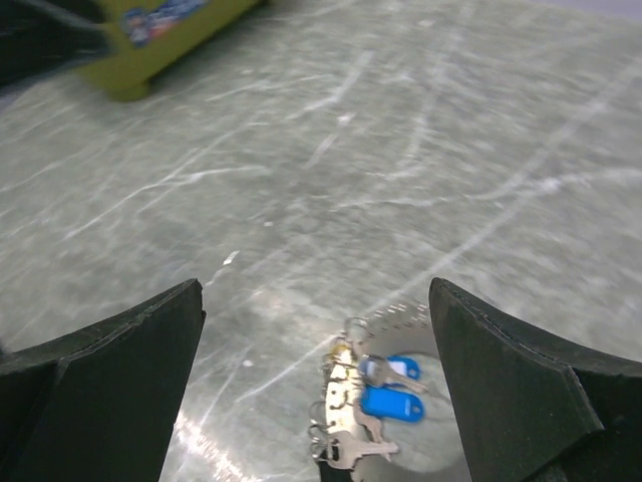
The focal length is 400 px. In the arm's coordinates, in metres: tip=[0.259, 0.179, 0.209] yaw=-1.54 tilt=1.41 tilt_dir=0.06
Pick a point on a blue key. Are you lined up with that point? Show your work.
Blue key: pixel (379, 402)
Where the gripper would land if lowered straight down: (369, 385)
Error right in the image: about 0.008 m
Error up in the image: about -0.013 m
Image right, in the arm's axes = (cos(yaw), sin(yaw)) = (cos(-1.54), sin(-1.54)) = (0.031, -1.000)
Image up, in the arm's axes = (-sin(yaw), cos(yaw)) = (1.000, 0.031)
Move = error right * image right + error up * image up = 0.008 * (0.031, -1.000) + (-0.013) * (1.000, 0.031) = (-0.013, -0.008) m
Target = tip + move = (0.259, 0.179) + (-0.013, -0.008) = (0.246, 0.171) m
Distance to move = sqrt((-0.013)^2 + (-0.008)^2) = 0.015 m
Lined up (within 0.02 m)? 0.015 < 0.02, so yes
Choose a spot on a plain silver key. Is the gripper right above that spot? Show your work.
Plain silver key: pixel (351, 449)
Where the gripper would land if lowered straight down: (369, 385)
Error right in the image: about -0.014 m
Error up in the image: about -0.046 m
Image right, in the arm's axes = (cos(yaw), sin(yaw)) = (cos(-1.54), sin(-1.54)) = (0.031, -1.000)
Image up, in the arm's axes = (-sin(yaw), cos(yaw)) = (1.000, 0.031)
Move = error right * image right + error up * image up = -0.014 * (0.031, -1.000) + (-0.046) * (1.000, 0.031) = (-0.046, 0.013) m
Target = tip + move = (0.259, 0.179) + (-0.046, 0.013) = (0.213, 0.192) m
Distance to move = sqrt((-0.046)^2 + 0.013^2) = 0.048 m
Lined up (within 0.02 m)? 0.048 >= 0.02, so no
